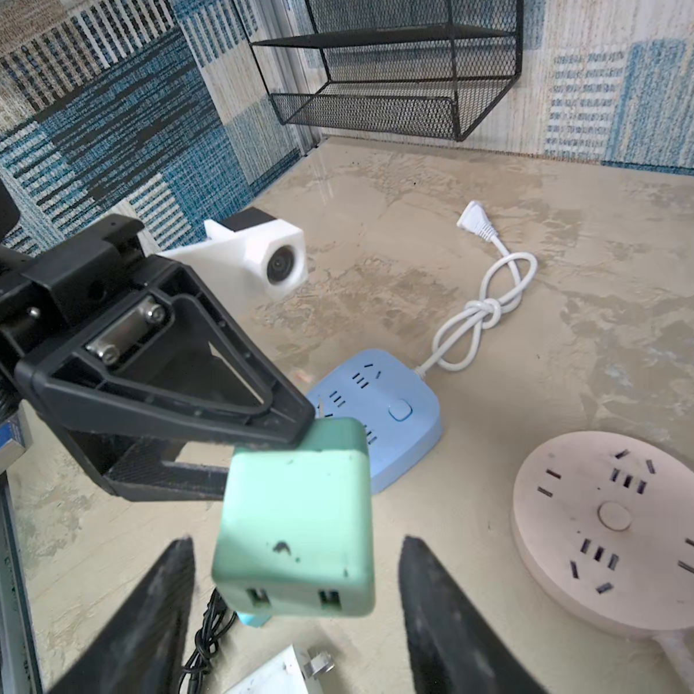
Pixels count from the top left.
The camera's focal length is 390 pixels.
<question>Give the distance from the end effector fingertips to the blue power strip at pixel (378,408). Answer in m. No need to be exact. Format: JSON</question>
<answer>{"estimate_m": 0.23}</answer>
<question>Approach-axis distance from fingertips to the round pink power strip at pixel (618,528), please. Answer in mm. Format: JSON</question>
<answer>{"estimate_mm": 89}</answer>
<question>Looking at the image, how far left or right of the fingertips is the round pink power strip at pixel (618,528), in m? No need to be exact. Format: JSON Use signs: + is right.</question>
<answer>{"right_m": 0.18}</answer>
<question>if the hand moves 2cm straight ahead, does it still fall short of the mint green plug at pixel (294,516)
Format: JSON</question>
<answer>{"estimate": false}</answer>
